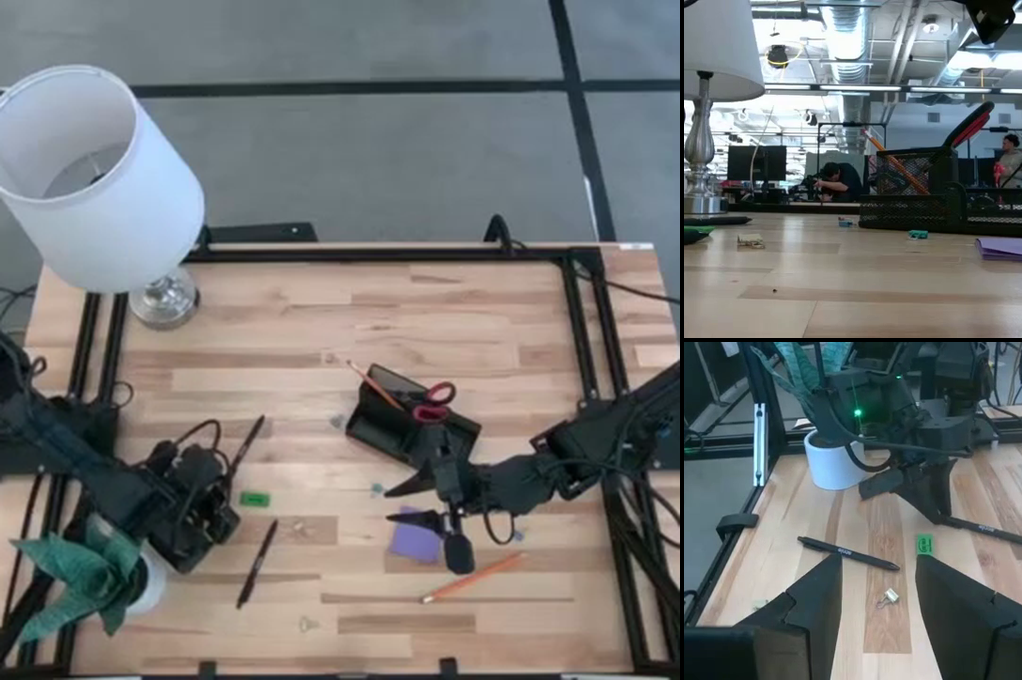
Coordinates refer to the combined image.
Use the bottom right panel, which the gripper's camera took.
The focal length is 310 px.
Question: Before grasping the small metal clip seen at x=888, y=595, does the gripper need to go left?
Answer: no

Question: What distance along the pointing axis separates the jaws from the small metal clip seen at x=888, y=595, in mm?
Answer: 187 mm

